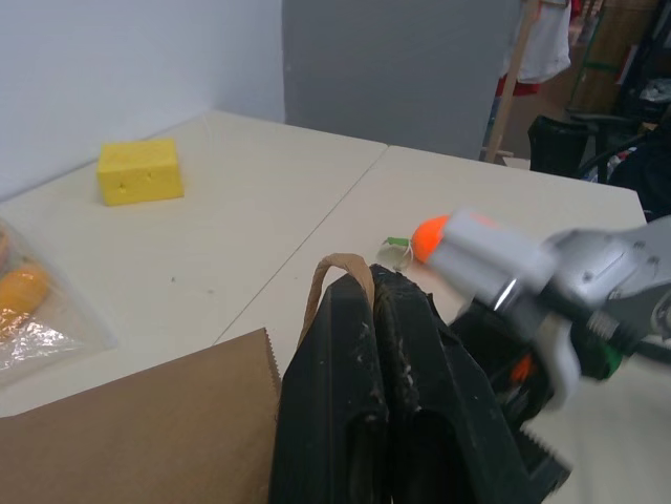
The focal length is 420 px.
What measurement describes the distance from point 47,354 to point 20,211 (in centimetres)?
28.8

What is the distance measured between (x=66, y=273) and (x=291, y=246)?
243 millimetres

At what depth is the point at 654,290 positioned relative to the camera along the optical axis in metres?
0.192

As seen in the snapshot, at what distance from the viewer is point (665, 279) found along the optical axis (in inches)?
7.60

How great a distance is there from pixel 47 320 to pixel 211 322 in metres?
0.143

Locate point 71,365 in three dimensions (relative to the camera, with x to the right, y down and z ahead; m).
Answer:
(-0.215, 0.095, 0.337)

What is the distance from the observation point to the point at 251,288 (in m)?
0.427

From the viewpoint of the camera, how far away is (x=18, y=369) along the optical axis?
1.083 ft

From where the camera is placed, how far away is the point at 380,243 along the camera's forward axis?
1.633ft

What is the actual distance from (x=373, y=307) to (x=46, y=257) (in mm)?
497

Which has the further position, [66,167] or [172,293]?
[66,167]

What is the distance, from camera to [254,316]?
0.393 meters

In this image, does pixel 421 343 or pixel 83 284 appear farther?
pixel 83 284

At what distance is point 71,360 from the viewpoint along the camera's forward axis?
1.120 ft

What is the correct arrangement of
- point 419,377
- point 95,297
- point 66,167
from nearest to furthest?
point 419,377, point 95,297, point 66,167

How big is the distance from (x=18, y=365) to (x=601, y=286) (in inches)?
16.24

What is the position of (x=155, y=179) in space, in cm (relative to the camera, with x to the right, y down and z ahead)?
(-24.7, -10.0, 57.3)

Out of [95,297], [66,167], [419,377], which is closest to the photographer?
[419,377]

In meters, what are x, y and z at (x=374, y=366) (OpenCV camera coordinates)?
(0.006, 0.017, 0.062)

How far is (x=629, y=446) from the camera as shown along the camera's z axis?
11.67 inches

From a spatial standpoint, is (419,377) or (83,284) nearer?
(419,377)

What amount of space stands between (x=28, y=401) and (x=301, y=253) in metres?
0.280

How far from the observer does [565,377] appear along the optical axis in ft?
0.638
